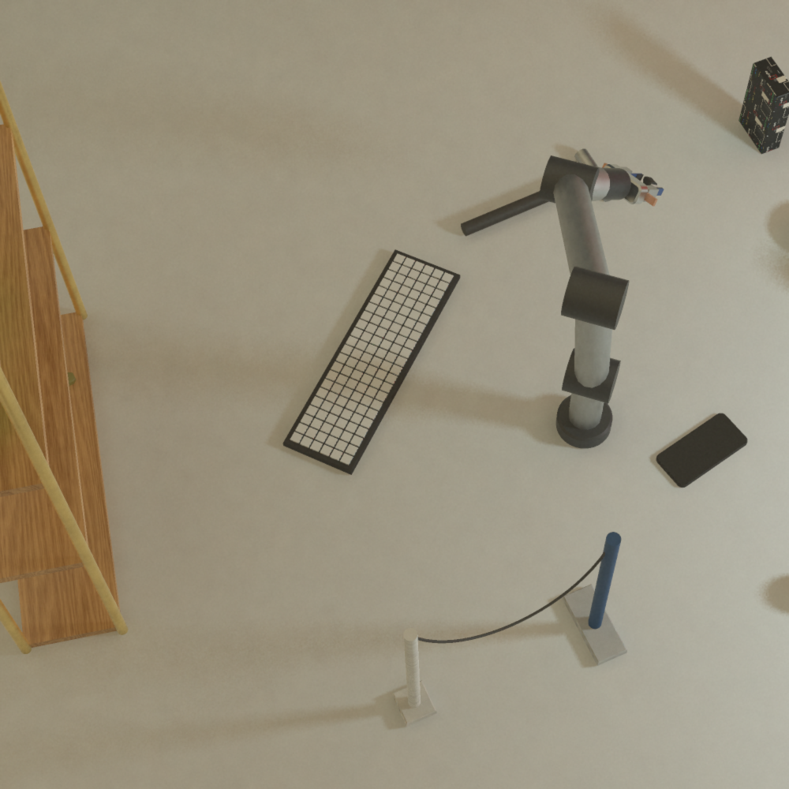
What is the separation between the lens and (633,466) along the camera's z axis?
271.3cm

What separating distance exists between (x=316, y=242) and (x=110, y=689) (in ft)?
2.938

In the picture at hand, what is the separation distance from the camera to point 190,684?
255.2 centimetres

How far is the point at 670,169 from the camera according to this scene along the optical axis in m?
3.005

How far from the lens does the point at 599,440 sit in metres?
2.714

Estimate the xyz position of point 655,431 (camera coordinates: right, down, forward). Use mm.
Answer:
(442, 64, 2743)

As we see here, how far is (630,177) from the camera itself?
8.645 feet

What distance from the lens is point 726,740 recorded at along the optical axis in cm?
248.5

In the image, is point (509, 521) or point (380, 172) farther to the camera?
point (380, 172)

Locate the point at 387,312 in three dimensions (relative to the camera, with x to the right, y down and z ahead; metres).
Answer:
(-0.012, -0.144, 2.852)

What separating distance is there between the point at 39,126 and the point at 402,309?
0.819 meters

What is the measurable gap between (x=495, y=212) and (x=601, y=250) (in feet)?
2.089

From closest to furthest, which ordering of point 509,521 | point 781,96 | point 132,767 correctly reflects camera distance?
point 132,767, point 509,521, point 781,96

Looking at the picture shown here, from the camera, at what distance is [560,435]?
8.977ft

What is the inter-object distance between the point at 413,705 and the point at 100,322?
90.6cm

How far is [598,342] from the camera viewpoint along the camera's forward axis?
2.352 metres

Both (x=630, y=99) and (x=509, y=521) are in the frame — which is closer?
(x=509, y=521)
